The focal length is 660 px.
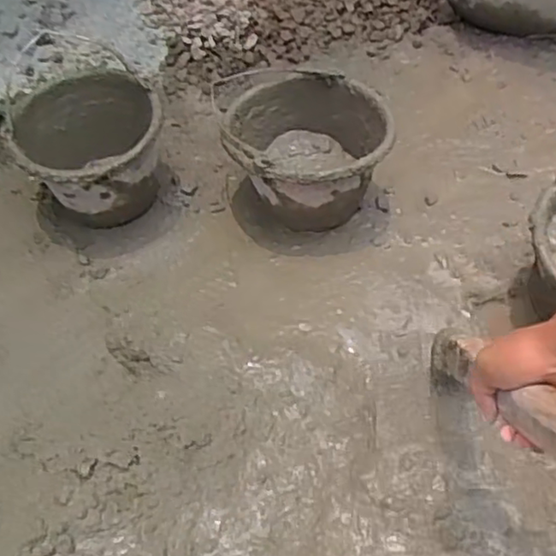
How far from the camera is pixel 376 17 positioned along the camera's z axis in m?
1.417

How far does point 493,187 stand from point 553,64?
394 mm

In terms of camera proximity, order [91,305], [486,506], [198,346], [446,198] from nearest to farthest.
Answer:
1. [486,506]
2. [198,346]
3. [91,305]
4. [446,198]

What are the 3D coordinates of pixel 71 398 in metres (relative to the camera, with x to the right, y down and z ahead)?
(-0.280, 0.163, 0.895)

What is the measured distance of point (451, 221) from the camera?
1.101 meters

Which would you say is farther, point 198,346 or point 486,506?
point 198,346

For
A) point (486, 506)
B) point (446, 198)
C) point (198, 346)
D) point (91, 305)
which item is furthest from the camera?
point (446, 198)

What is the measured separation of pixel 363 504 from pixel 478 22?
3.479 feet

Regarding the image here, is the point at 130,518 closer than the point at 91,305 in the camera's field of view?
Yes

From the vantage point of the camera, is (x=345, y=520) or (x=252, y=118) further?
(x=252, y=118)

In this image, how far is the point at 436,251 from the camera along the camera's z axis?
105.9 cm

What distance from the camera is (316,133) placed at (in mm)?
1102

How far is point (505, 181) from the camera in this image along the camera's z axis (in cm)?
115.8

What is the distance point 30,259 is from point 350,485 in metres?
0.615

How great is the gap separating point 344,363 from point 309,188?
0.843 feet

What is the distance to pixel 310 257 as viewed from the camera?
106.2 centimetres

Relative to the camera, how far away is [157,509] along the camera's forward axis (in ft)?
2.457

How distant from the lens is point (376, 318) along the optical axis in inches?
38.29

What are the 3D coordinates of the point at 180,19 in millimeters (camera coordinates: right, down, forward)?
(-196, -521, 1343)

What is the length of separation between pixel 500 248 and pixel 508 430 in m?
0.636

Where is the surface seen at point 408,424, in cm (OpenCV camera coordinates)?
(16.2, 18.2, 82.7)

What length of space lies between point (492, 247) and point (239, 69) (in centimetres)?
60.9

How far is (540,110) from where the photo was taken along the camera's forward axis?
1.274 metres
